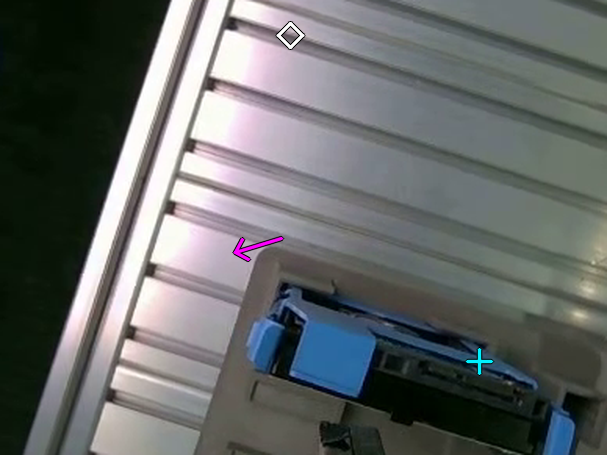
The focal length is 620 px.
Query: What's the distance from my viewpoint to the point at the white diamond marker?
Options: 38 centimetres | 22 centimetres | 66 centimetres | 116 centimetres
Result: 38 centimetres
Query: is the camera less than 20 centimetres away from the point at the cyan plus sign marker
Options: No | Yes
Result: No
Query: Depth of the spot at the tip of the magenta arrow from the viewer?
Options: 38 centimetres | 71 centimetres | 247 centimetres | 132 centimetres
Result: 38 centimetres
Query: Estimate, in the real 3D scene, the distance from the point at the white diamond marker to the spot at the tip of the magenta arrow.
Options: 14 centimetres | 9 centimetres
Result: 14 centimetres
